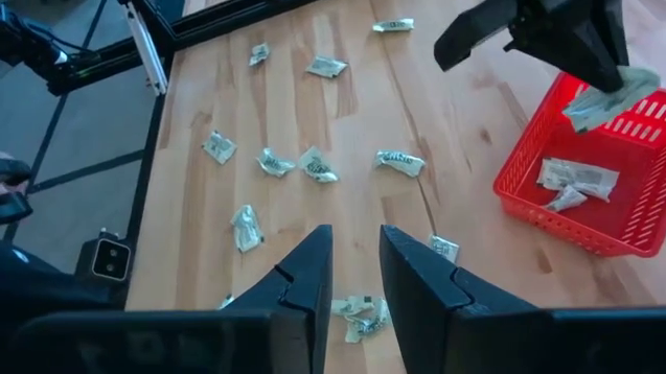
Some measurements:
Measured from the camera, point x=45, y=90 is 254.0 cm away.
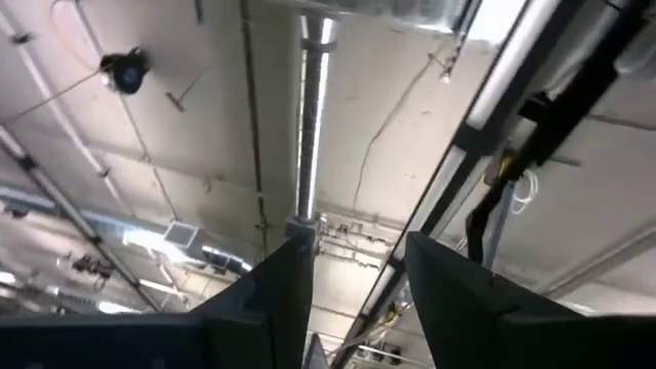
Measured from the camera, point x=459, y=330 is 7.1 cm away.
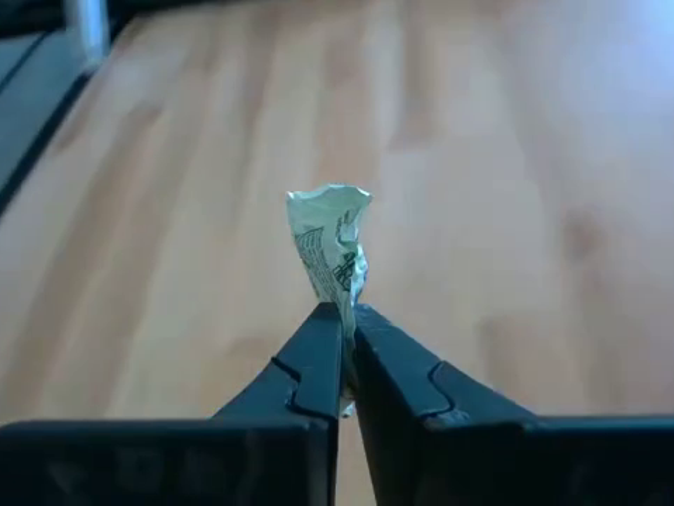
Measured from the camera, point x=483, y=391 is 6.8 cm away.
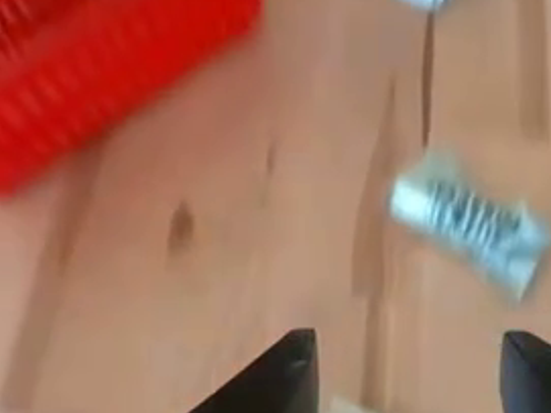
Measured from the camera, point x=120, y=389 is 21.1 cm away.
